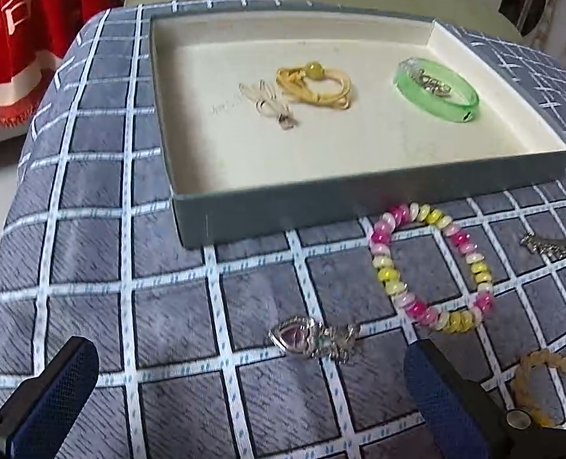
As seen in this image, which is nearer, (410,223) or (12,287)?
(12,287)

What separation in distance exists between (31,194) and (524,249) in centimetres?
28.4

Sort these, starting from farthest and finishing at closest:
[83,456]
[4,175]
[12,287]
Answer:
1. [4,175]
2. [12,287]
3. [83,456]

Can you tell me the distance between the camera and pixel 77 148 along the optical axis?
0.187 m

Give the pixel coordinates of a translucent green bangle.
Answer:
(437,90)

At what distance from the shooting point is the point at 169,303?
14.5cm

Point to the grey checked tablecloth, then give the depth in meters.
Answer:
(186, 304), 0.145 meters

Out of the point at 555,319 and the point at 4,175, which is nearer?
the point at 555,319

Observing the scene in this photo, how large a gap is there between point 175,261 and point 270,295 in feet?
0.148

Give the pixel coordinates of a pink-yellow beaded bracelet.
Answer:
(428, 269)

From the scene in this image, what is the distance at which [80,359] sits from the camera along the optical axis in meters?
0.089

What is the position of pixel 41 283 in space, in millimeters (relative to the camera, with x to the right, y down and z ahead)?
(-107, 24, 135)

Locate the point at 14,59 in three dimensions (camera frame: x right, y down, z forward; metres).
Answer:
(-0.535, -0.354, 0.534)

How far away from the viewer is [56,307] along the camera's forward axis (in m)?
0.132

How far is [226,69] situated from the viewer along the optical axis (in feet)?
0.827

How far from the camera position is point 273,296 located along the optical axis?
0.497ft

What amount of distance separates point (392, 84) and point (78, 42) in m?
0.302

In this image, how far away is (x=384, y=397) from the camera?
129 millimetres

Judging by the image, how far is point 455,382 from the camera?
0.084 m

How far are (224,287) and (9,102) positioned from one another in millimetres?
793
